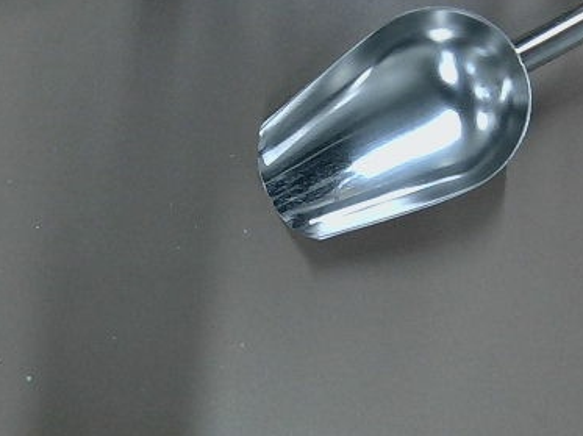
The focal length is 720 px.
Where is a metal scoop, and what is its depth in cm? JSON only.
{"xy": [396, 130], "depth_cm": 38.2}
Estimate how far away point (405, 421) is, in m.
0.399
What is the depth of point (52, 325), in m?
0.399
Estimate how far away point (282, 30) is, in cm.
41.1
